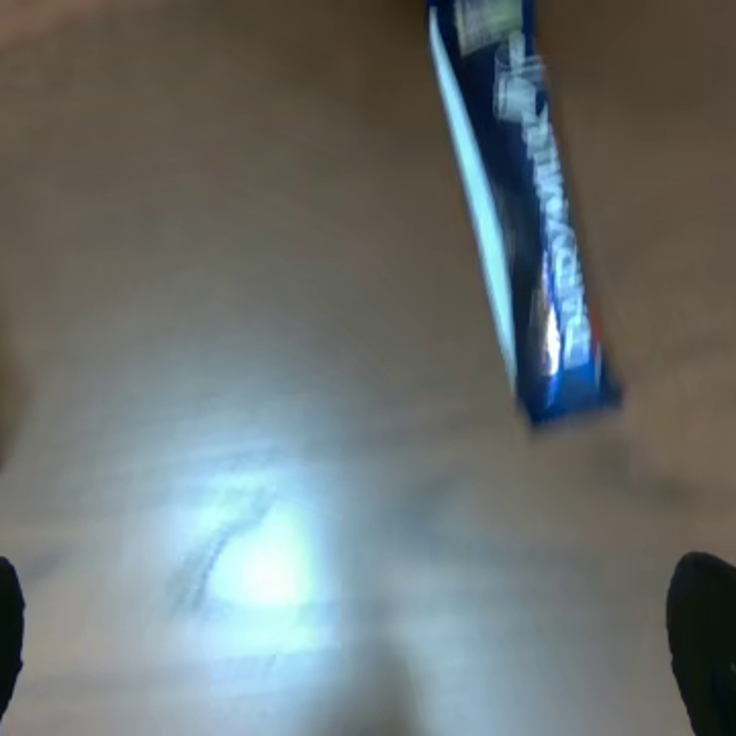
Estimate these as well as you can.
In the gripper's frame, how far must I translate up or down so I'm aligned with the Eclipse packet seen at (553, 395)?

2.8 centimeters down

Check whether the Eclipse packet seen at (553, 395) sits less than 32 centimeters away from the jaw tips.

yes

